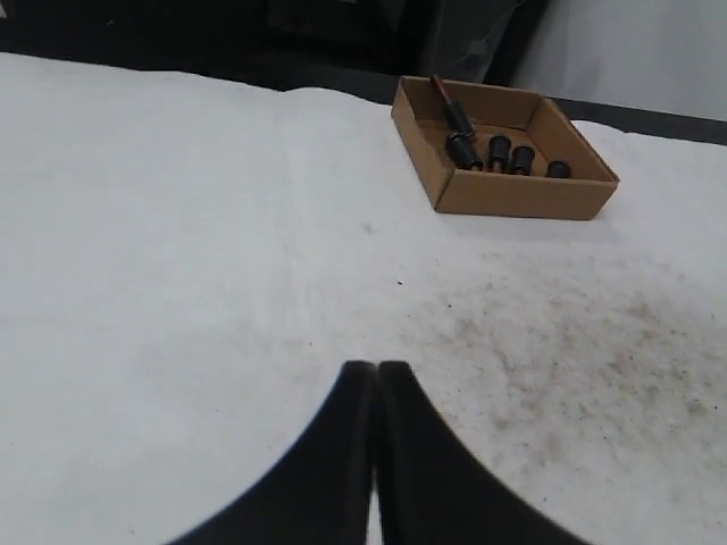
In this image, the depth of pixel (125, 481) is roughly 9 inches.
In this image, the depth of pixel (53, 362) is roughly 11 inches.
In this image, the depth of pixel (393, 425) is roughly 4 inches.
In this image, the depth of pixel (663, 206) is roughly 21 inches.
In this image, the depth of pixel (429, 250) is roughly 16 inches.
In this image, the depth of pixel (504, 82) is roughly 63 inches.
